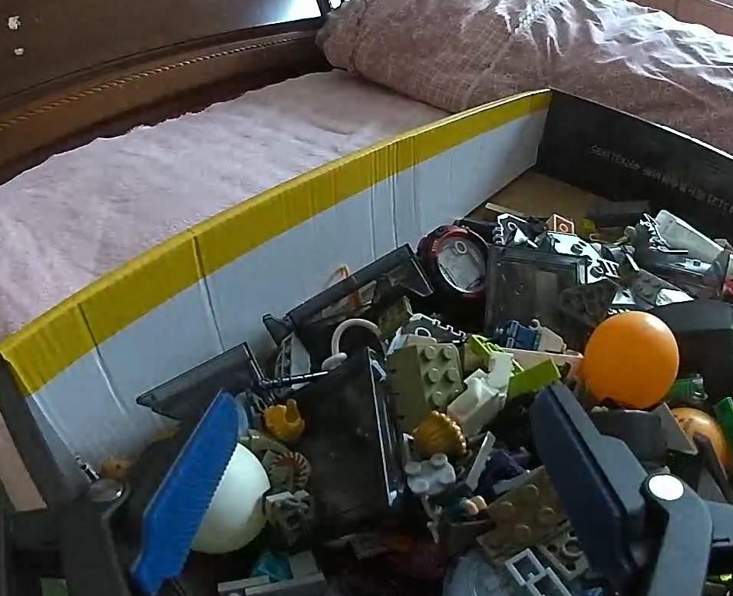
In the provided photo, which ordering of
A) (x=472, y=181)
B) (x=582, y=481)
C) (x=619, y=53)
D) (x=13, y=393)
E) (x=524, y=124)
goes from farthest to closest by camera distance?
(x=619, y=53)
(x=524, y=124)
(x=472, y=181)
(x=13, y=393)
(x=582, y=481)

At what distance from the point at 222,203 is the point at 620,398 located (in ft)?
1.044

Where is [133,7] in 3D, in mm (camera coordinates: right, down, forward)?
(-316, -377, 483)

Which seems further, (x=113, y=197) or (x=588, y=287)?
(x=113, y=197)

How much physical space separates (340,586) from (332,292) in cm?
11.8

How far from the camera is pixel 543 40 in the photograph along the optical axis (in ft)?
1.740

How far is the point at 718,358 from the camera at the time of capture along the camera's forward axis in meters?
0.153

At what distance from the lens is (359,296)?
20.2 centimetres

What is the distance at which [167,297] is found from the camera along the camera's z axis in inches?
6.92

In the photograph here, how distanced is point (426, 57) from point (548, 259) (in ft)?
1.527

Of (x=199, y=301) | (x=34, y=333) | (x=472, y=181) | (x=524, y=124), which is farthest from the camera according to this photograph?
(x=524, y=124)

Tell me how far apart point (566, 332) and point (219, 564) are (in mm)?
168

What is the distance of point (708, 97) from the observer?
0.425 m

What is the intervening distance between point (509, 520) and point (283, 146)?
42.3cm

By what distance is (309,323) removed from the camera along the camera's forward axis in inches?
7.90

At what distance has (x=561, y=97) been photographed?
41.1 cm

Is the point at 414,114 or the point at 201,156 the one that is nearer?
the point at 201,156

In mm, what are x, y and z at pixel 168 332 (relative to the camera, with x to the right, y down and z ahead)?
(-80, 15, 180)

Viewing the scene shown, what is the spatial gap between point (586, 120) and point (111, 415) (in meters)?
0.457

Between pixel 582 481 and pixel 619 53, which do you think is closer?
pixel 582 481

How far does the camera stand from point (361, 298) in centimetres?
20.2

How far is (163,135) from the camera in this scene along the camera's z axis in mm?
474

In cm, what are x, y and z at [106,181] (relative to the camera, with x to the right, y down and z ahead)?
(-24.7, -10.5, 38.7)
